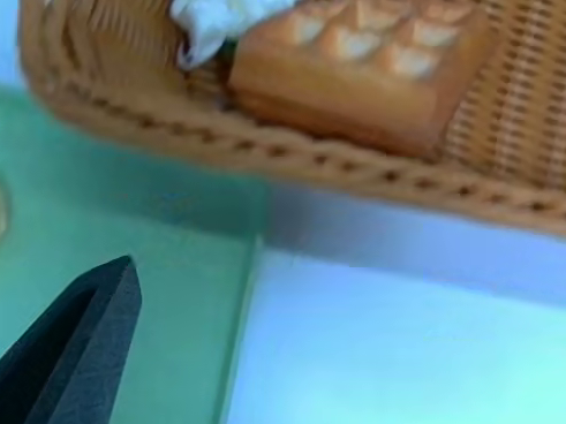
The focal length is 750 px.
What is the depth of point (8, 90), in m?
0.319
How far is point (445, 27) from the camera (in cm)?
28.9
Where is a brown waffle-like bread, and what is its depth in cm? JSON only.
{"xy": [361, 72], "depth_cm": 27.6}
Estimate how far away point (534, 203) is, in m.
0.252
